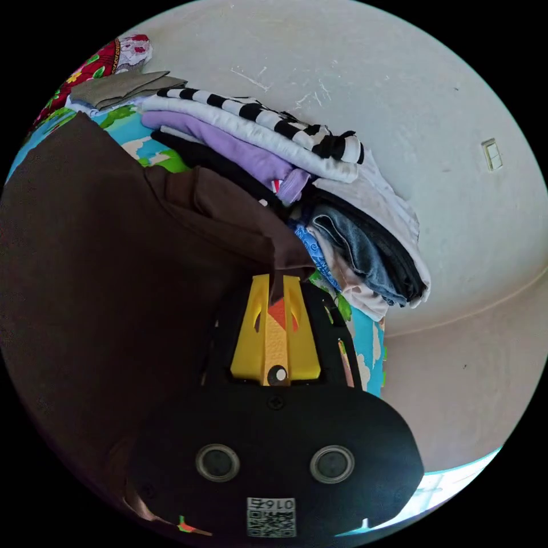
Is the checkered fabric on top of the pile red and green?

No, the checkered fabric is black and white.

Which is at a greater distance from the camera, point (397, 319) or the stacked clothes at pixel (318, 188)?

point (397, 319)

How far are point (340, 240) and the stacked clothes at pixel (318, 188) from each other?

8.5 centimetres

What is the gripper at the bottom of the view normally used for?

Grasping and moving objects.

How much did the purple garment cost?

Can't tell from the photo.

